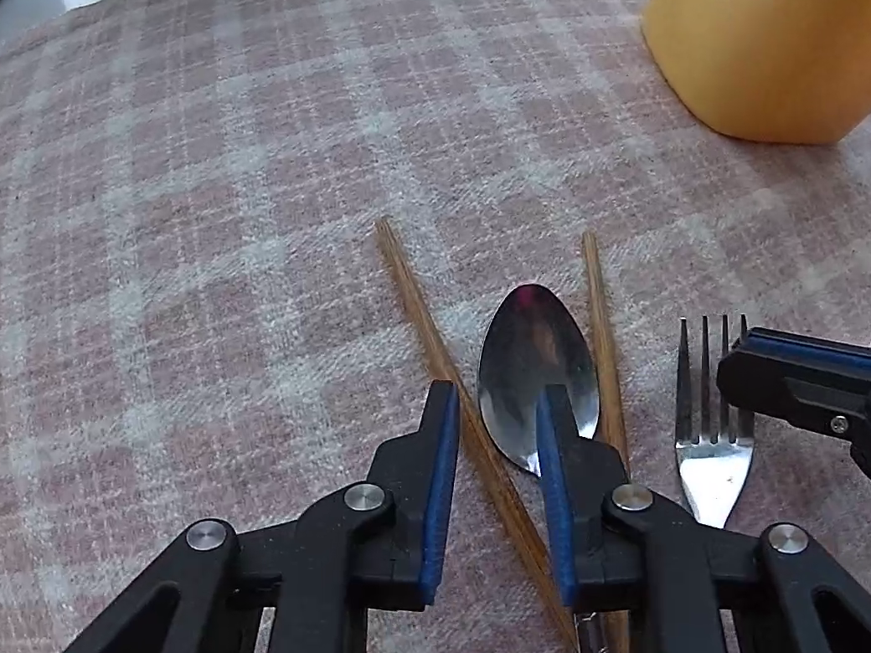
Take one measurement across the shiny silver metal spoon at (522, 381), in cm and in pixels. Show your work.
Actual span ≈ 3.4 cm
Opposite edges: (477, 402), (589, 353)
Span in pixels = √((589 − 477)² + (402 − 353)²) = 122 px
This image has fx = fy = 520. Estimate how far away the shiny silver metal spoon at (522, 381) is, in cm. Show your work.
Depth = focal length × actual span / span in pixels = 520 × 3.4 / 122 = 14.5 cm
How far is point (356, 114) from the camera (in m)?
0.177
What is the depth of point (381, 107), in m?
0.181
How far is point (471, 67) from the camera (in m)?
0.200
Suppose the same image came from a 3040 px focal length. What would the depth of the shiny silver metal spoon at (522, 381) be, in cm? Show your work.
Depth = focal length × actual span / span in pixels = 3040 × 3.4 / 122 = 84.7 cm
